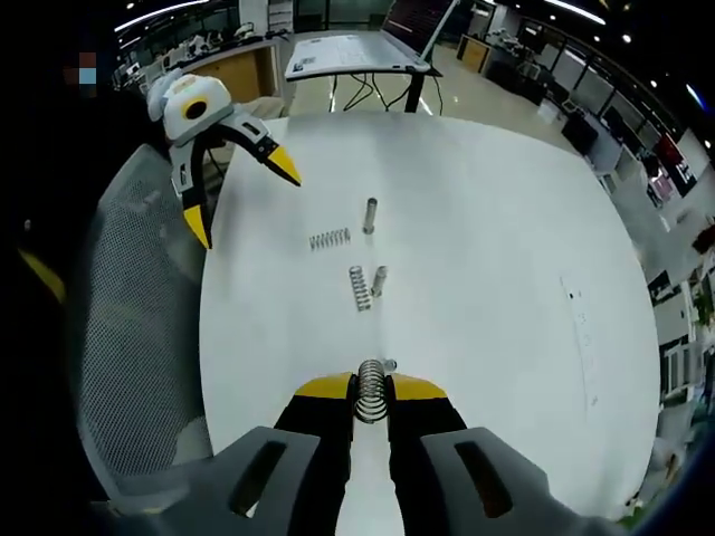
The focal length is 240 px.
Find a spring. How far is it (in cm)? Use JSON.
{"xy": [339, 237], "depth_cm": 30.9}
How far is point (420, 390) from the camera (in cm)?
8.9
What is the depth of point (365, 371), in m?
0.12
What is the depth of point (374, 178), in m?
0.36
